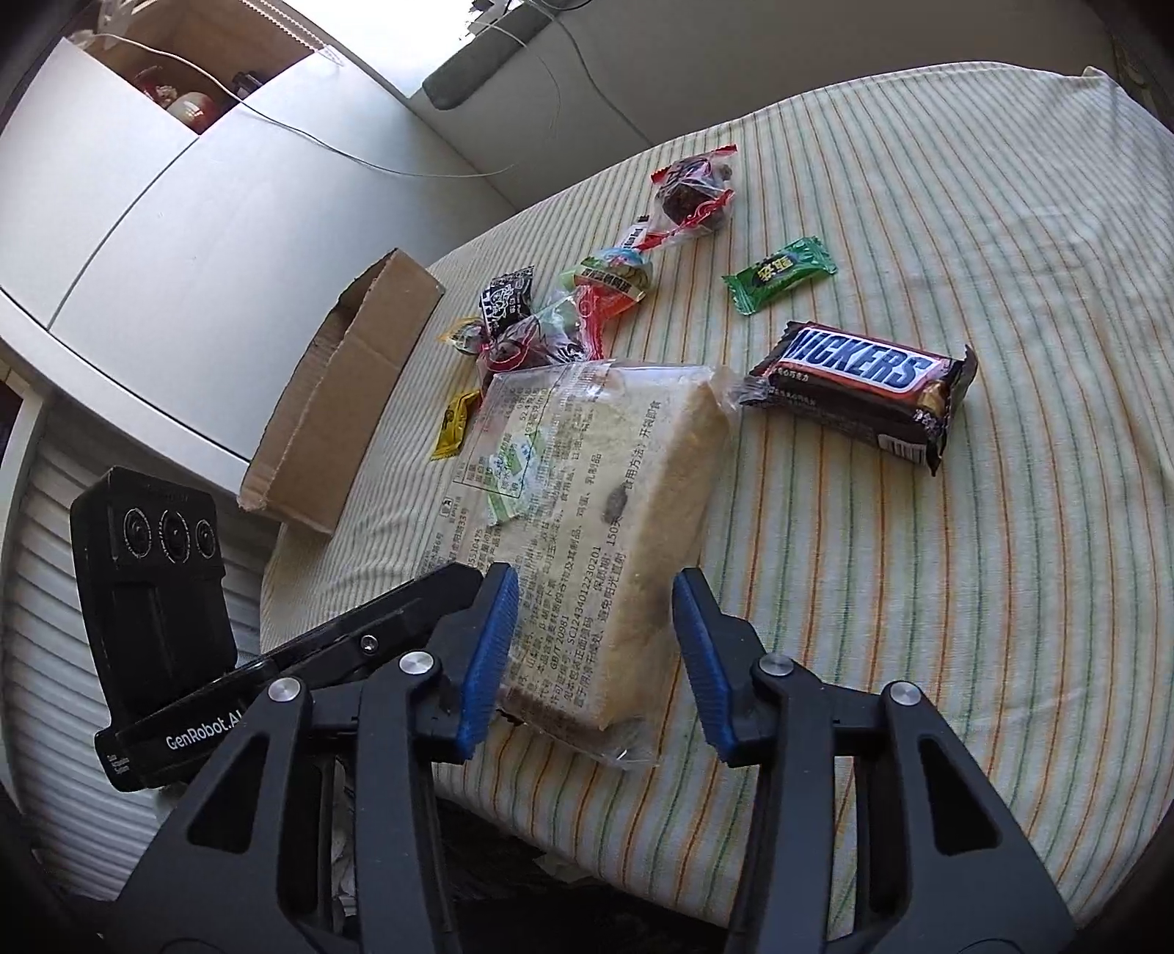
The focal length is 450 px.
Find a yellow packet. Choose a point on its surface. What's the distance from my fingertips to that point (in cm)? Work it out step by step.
Where the fingertips would meet: pixel (593, 586), depth ≈ 12.9 cm
Yellow packet: pixel (462, 405), depth ≈ 24.6 cm
Forward = object depth - fingertip depth = 24.6 - 12.9 = 11.7 cm
Right of the fingertips ≈ -7.3 cm
Down from the fingertips ≈ -6.8 cm
Distance = √(forward² + right² + down²) = √(11.7² + (-7.3)² + (-6.8)²) = 15.4 cm
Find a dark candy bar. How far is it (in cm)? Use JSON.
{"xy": [890, 395], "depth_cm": 9.7}
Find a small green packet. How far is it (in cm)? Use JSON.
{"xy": [800, 260], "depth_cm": 15.4}
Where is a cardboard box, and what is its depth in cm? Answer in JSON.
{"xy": [315, 439], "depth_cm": 28.9}
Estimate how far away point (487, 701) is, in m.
0.08
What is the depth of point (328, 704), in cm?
6.3
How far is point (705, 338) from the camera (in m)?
0.18
